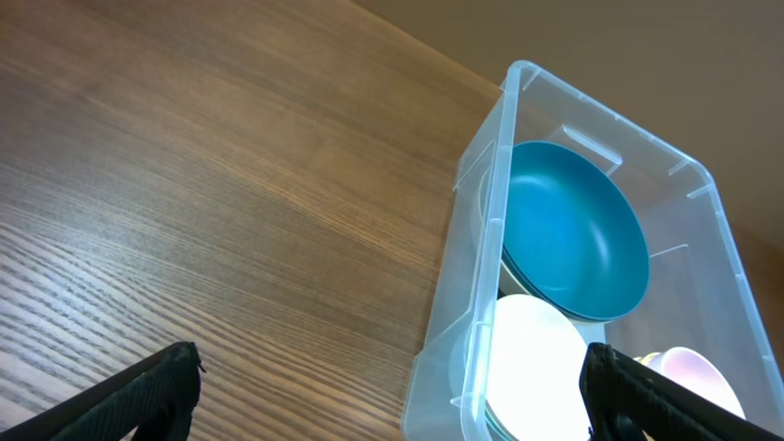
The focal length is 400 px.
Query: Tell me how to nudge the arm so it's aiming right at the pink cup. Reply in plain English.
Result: Needs 21.6 cm to the right and 15.5 cm down to point at the pink cup.
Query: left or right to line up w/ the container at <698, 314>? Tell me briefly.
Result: Going by the photo, right.
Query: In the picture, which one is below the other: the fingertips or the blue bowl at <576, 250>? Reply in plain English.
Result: In the picture, the fingertips are below the blue bowl at <576, 250>.
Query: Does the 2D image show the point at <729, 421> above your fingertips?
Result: No.
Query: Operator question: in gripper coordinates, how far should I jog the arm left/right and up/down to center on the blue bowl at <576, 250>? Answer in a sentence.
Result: The sideways and vertical offset from the gripper's axis to the blue bowl at <576, 250> is 21.1 cm to the right and 15.9 cm down.
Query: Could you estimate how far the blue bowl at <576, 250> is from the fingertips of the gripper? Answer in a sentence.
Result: The fingertips are 42.0 cm from the blue bowl at <576, 250>.
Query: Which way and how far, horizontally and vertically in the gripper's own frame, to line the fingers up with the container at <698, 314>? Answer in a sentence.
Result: Aligning the claw with the container at <698, 314> in the gripper's frame takes 30.4 cm to the right and 18.3 cm down.
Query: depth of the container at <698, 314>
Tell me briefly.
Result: About 39.2 cm from the camera.
